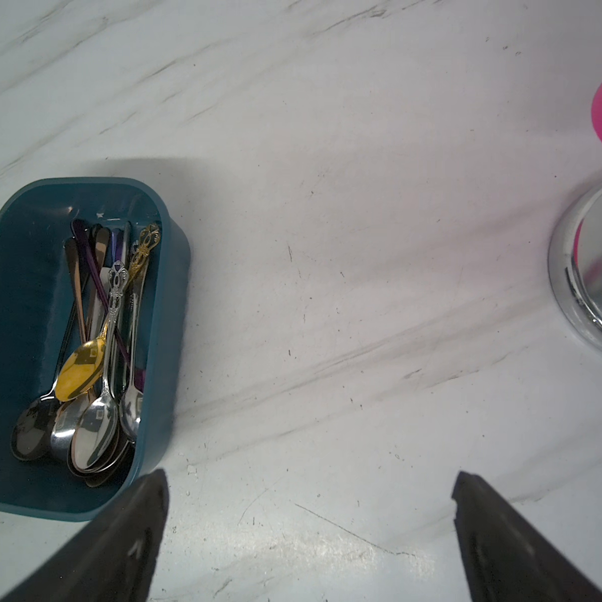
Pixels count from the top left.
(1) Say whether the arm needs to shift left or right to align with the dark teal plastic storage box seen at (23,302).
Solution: left
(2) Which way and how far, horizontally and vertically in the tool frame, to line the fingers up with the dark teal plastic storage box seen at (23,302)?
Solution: 26.6 cm to the left, then 5.2 cm down
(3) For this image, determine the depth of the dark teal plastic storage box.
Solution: about 31.0 cm
